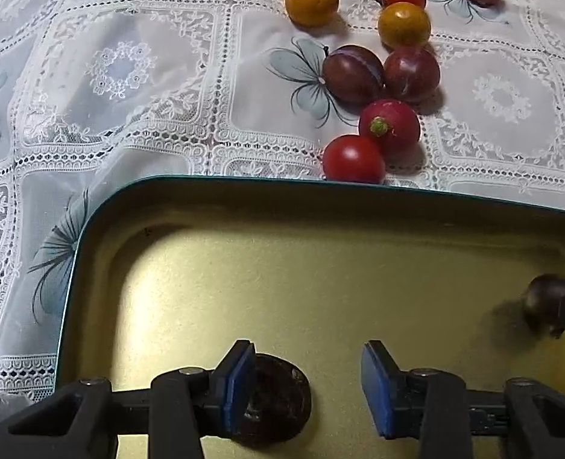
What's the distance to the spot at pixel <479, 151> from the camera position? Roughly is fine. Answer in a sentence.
The z-distance from the camera to the spot at pixel <479, 151> is 270 mm.
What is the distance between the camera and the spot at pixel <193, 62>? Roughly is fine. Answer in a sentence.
The camera sees the spot at pixel <193, 62> at a depth of 268 mm.
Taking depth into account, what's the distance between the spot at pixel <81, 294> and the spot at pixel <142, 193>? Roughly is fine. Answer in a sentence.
In the real scene, the spot at pixel <81, 294> and the spot at pixel <142, 193> are separated by 56 mm, point to point.
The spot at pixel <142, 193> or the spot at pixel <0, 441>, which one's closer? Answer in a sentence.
In this photo, of the spot at pixel <0, 441> and the spot at pixel <142, 193>, the one closer to the camera is the spot at pixel <0, 441>.
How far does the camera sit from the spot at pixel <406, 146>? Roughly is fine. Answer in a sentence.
In this image, the depth of the spot at pixel <406, 146> is roughly 247 mm.
